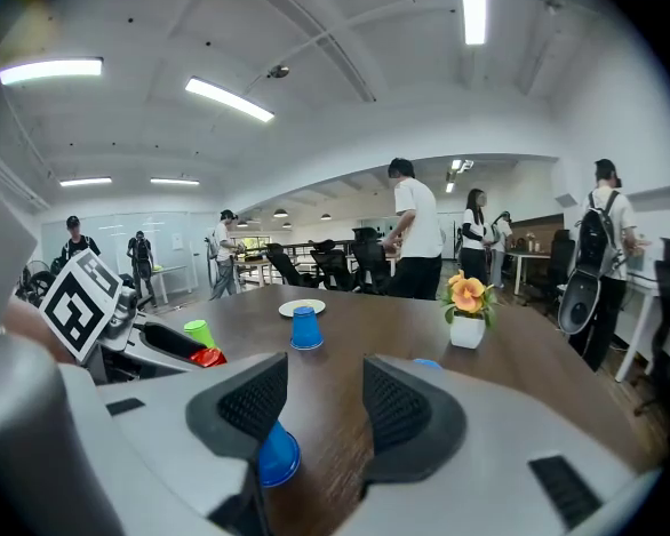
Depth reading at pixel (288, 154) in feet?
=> Its depth is about 10.5 feet.
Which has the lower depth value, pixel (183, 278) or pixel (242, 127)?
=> I'd say pixel (242, 127).
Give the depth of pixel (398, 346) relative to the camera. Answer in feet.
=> About 1.1 feet.
